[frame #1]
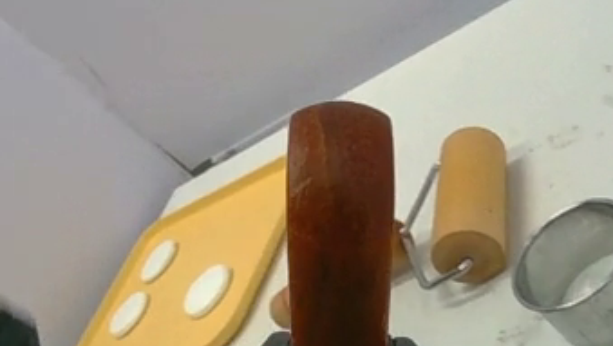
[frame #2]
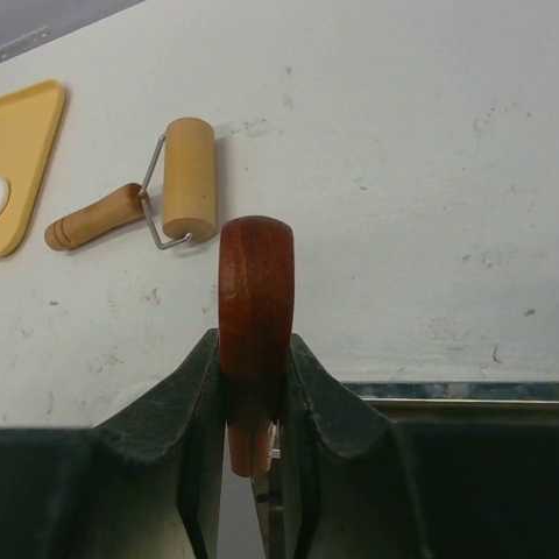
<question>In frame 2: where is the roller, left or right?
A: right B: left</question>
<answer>B</answer>
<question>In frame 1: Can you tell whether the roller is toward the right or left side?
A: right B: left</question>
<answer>A</answer>
